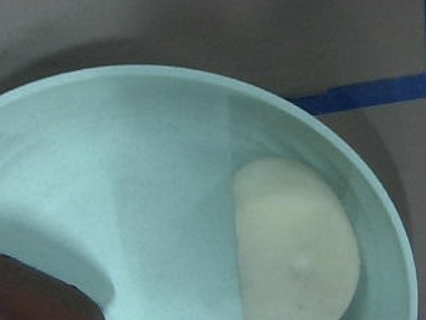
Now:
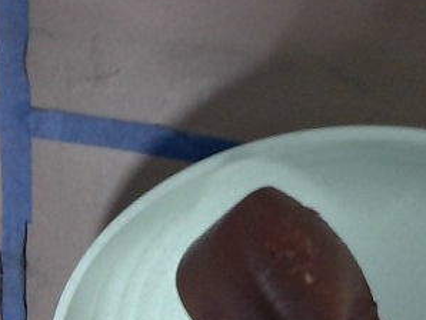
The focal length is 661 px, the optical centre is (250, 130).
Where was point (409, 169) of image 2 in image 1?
[101, 114]
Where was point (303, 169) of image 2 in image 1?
[20, 143]
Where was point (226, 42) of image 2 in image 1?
out of view
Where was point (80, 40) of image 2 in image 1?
out of view
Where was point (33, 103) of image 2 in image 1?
out of view
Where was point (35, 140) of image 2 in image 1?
out of view
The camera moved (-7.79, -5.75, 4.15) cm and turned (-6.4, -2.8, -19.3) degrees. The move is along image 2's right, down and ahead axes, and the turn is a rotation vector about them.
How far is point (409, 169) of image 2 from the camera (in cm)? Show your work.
Same point in image 1: (101, 114)
Lens distortion: small
Without the rotation = (101, 114) rotated by (6.4, 2.8, 19.3) degrees = (158, -2)
Disparity in x = 158 - 409 = -251 px
Pixels from centre = 158 - 250 = -92 px
Depth = (focal length · move right - pixels from centre · move ahead) / disparity = (661 · (-7.79) - (-92) · 4.15) / (-251) = (-5149.19 - (-381.8)) / (-251) = -4767.39 / (-251) = 19.0 cm
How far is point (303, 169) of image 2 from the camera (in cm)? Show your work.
Same point in image 1: (20, 143)
Lens distortion: small
Without the rotation = (20, 143) rotated by (6.4, 2.8, 19.3) degrees = (74, 0)
Disparity in x = 74 - 303 = -229 px
Pixels from centre = 74 - 250 = -176 px
Depth = (focal length · move right - pixels from centre · move ahead) / disparity = (661 · (-7.79) - (-176) · 4.15) / (-229) = (-5149.19 - (-730.4)) / (-229) = -4418.79 / (-229) = 19.3 cm
